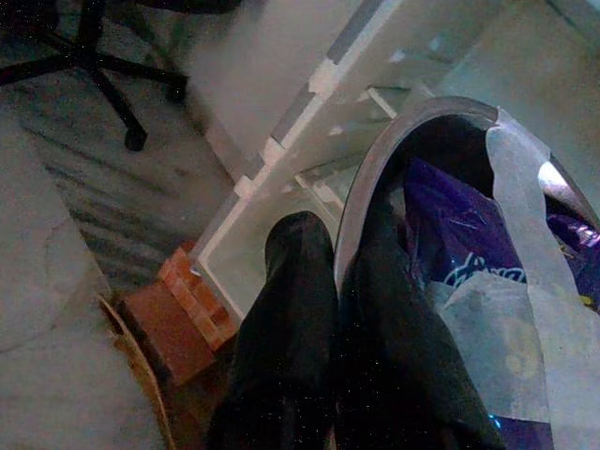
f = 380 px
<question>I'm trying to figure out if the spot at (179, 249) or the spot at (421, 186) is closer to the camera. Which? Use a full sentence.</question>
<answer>Weighing the spot at (179, 249) against the spot at (421, 186) for camera distance, the nearer is the spot at (421, 186).</answer>
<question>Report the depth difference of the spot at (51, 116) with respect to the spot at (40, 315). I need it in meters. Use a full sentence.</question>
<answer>Measured from the camera, the spot at (51, 116) sits behind the spot at (40, 315) by 0.245 metres.</answer>
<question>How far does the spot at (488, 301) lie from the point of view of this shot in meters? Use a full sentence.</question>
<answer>By my estimate, the spot at (488, 301) is 0.099 metres from the camera.</answer>
